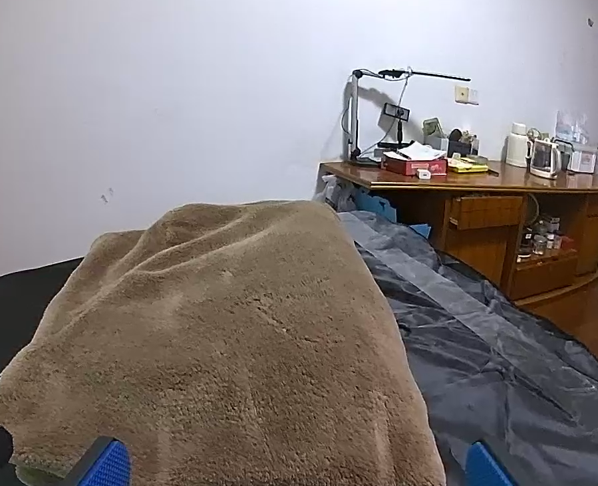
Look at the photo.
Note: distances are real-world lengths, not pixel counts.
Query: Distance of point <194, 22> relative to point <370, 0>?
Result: 2.5 ft
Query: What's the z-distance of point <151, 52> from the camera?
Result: 4.4 ft
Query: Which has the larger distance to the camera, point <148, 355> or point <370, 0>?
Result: point <370, 0>
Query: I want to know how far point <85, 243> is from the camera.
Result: 4.7 ft
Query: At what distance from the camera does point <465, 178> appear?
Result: 5.0 ft
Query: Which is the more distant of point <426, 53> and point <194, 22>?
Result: point <426, 53>
